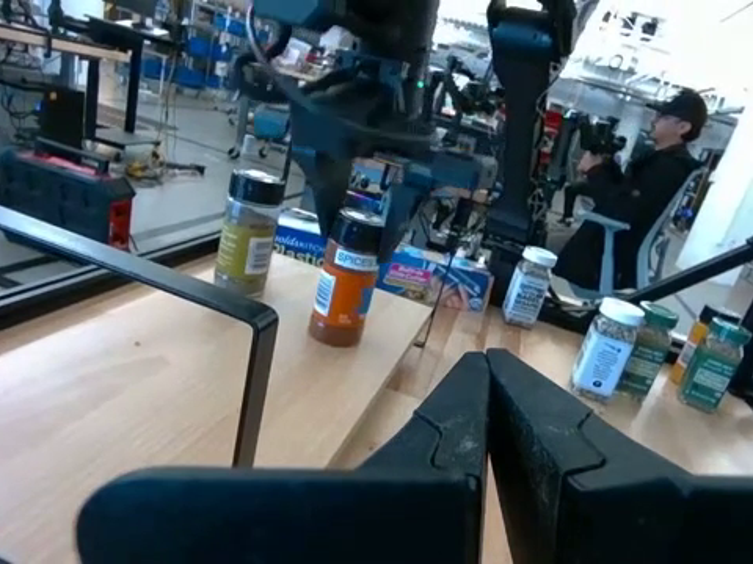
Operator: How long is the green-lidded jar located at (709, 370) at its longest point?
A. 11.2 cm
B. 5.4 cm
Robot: A
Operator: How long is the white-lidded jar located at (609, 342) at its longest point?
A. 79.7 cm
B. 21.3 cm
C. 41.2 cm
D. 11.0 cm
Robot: D
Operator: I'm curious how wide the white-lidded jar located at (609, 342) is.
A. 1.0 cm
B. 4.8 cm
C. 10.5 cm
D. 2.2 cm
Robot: B
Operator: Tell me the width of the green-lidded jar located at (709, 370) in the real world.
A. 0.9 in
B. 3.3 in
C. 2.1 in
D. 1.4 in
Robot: C
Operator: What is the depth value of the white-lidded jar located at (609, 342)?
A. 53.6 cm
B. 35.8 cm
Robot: A
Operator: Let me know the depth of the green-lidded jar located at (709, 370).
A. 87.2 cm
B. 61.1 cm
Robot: B
